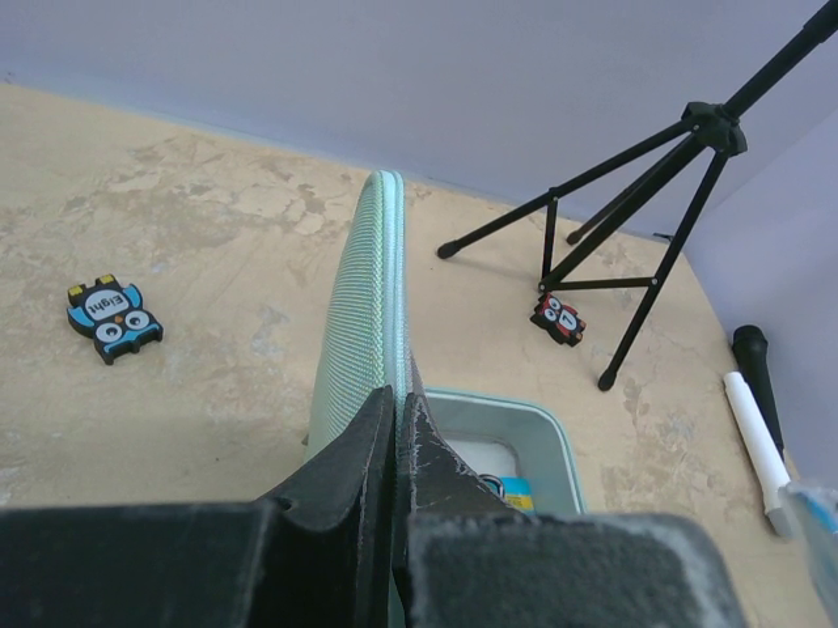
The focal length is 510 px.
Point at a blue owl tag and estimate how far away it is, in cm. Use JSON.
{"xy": [114, 318], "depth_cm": 41.1}
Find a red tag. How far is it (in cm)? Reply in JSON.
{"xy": [558, 318], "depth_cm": 65.4}
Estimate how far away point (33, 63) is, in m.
0.53
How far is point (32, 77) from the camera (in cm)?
52.6
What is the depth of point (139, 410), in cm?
40.0
